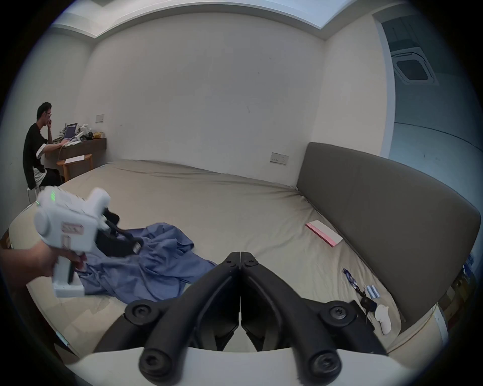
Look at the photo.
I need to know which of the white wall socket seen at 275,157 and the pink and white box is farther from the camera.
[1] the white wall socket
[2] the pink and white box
1
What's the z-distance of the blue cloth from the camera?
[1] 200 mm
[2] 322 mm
2
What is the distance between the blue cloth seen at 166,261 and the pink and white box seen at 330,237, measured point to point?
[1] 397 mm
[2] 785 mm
2
